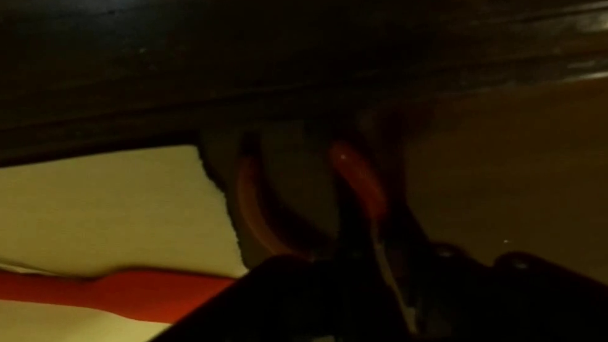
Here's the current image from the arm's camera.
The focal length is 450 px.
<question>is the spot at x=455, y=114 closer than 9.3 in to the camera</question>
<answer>yep</answer>
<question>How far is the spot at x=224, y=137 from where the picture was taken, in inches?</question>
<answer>5.8 in</answer>
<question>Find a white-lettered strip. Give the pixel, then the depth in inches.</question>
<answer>not visible</answer>
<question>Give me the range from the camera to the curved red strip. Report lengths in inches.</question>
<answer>6.1 in</answer>
